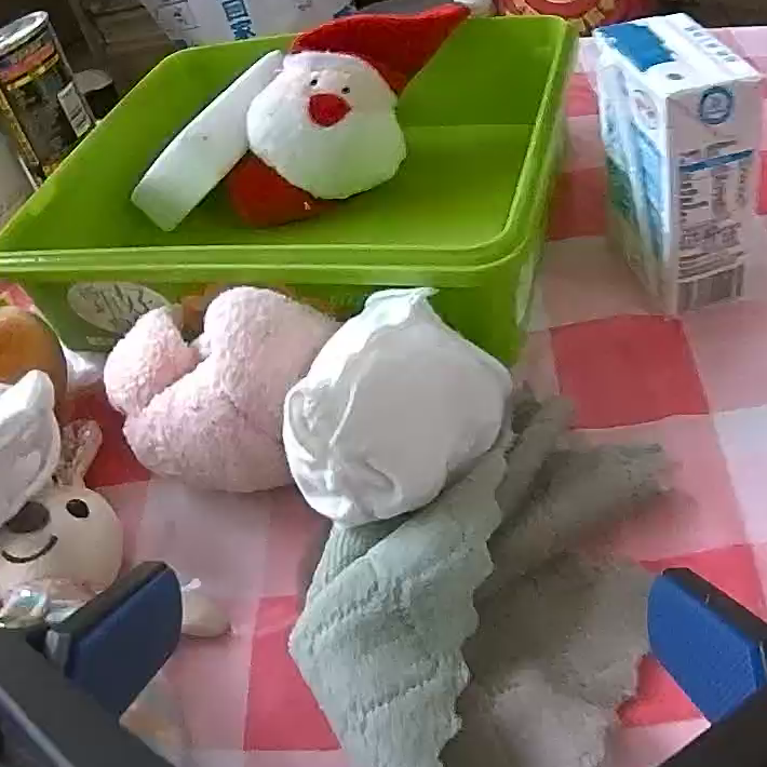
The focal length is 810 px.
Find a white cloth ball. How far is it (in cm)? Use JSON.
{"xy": [397, 418], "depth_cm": 22.4}
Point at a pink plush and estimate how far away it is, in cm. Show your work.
Position in the image: (213, 397)
Endpoints: (179, 483), (242, 286)
Size in the image = √((242 - 179)² + (483 - 286)²) = 207 px
True size ≈ 7.2 cm
Distance from the camera = focal length · true size / size in the image = 810 · 7.2 / 207 = 28.2 cm
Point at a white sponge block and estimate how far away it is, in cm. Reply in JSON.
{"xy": [191, 159], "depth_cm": 37.6}
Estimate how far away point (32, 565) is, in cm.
24.5
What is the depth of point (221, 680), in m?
0.24
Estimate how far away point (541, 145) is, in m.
0.30
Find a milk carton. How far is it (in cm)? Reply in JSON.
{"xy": [677, 159], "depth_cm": 25.9}
